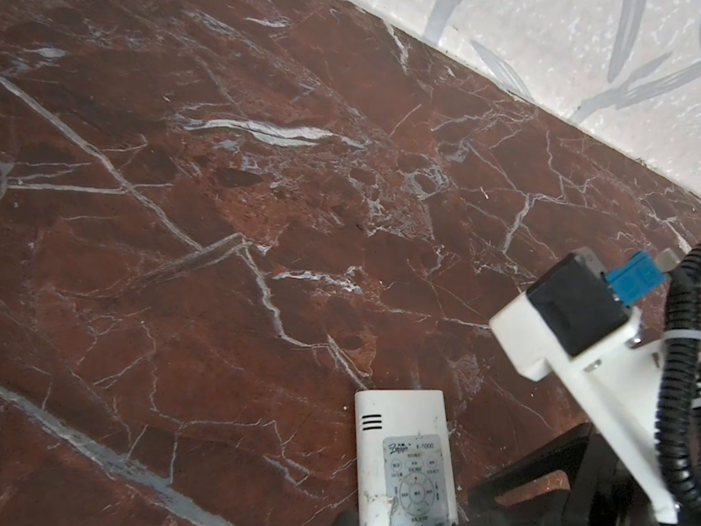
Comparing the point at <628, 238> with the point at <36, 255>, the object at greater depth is the point at <628, 238>.
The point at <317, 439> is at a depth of 9.0 inches.
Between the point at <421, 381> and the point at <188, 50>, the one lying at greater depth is the point at <188, 50>.
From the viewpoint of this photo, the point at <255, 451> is 8.6 inches away.
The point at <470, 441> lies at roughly 9.8 inches from the camera.
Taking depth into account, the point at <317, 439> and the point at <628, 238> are 14.8 inches apart.
